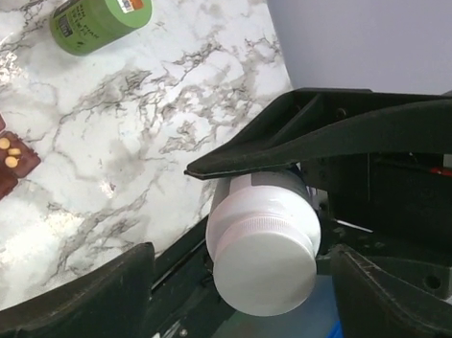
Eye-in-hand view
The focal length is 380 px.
(1) In which direction and by how much should the end effector translate sideways to align with the white cap seen at (265, 270) in centimetres?
Solution: right: 0.9 cm
(2) How far should I advance the hand so its fingertips are level with the green jar seen at (113, 7) in centimetres?
Solution: about 25.1 cm
(3) Compute the depth of the white cap seen at (265, 270) in camera coordinates. Give it in centimetres.
Solution: about 14.2 cm
(4) Does the green jar seen at (113, 7) lie on the left-hand or right-hand side of the gripper?
Solution: left
